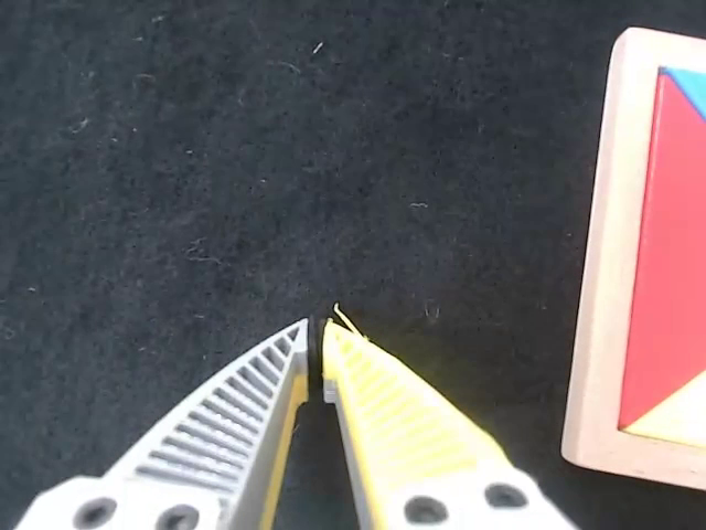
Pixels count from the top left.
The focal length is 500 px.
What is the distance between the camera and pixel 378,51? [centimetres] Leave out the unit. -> 15
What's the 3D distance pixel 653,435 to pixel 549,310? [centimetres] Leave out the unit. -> 4
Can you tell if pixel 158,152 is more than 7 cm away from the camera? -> Yes
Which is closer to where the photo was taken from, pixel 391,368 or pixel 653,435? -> pixel 391,368
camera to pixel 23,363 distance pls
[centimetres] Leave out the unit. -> 14
